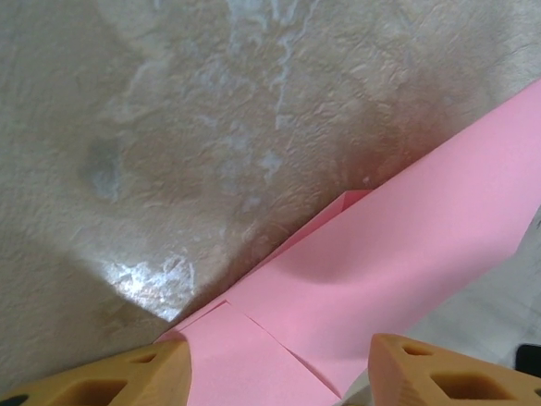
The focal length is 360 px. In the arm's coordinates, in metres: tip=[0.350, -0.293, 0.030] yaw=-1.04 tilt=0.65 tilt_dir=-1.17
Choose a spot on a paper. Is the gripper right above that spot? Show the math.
Paper: at (385, 253)
Spot straight below the gripper: (252, 326)
Error right in the picture ≈ 0.049 m
Error up in the picture ≈ 0.007 m
Picture right, in the arm's axes = (cos(yaw), sin(yaw)) = (cos(-1.04), sin(-1.04)) = (0.506, -0.862)
Picture up, in the arm's axes = (-sin(yaw), cos(yaw)) = (0.862, 0.506)
Move = error right · picture right + error up · picture up = 0.049 · (0.506, -0.862) + 0.007 · (0.862, 0.506) = (0.031, -0.039) m
Goal = tip + move = (0.350, -0.293) + (0.031, -0.039) = (0.381, -0.332) m
Distance to move = √(0.031² + (-0.039)²) = 0.050 m
Lined up (within 0.02 m)? 0.050 ≥ 0.02, so no
